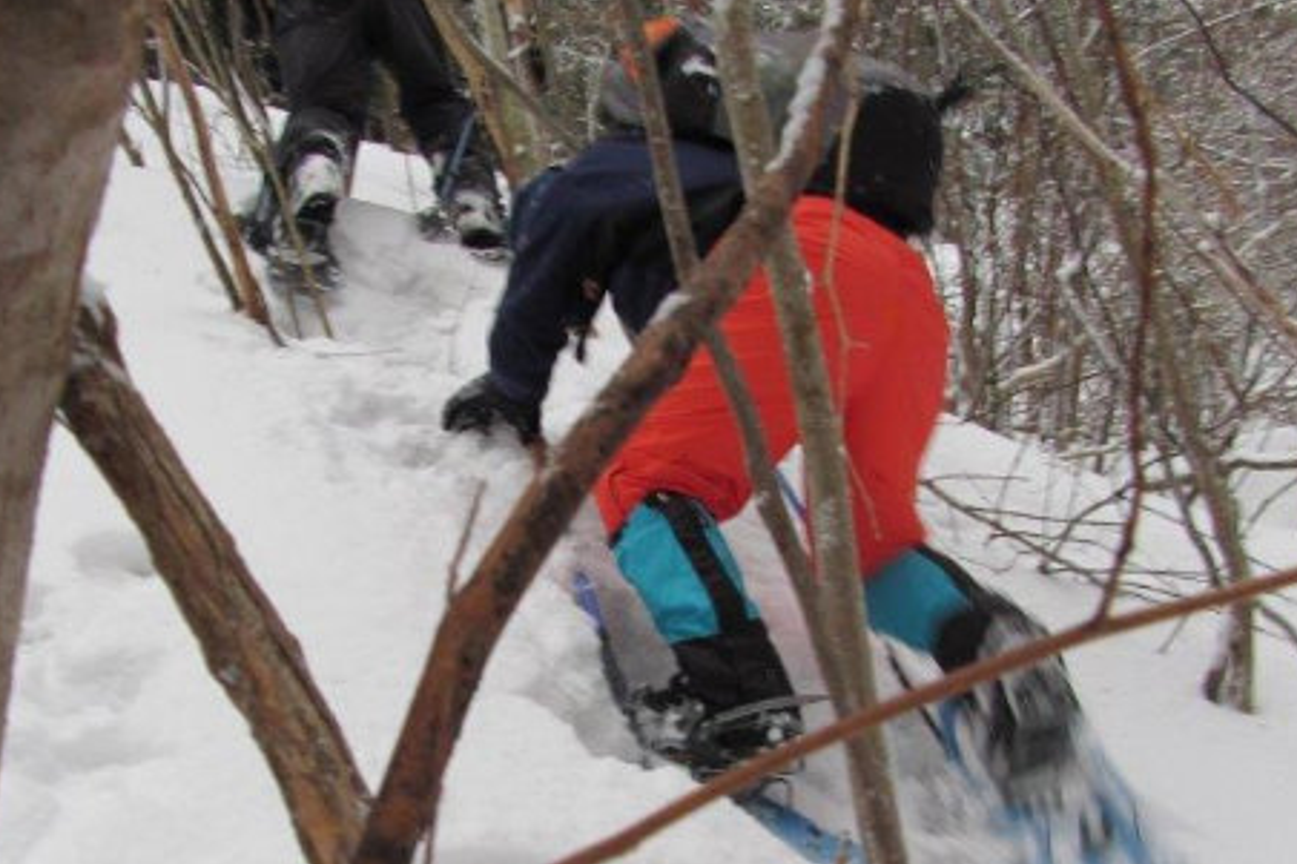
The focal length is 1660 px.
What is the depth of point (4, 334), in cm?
113.8
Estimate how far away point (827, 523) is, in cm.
169.6
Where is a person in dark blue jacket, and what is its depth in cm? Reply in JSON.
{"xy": [601, 236], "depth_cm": 273.1}
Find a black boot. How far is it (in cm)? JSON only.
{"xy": [1008, 704], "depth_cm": 219.4}
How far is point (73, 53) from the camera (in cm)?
111.6
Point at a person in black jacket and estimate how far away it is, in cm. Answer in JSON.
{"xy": [342, 53], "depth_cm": 431.3}
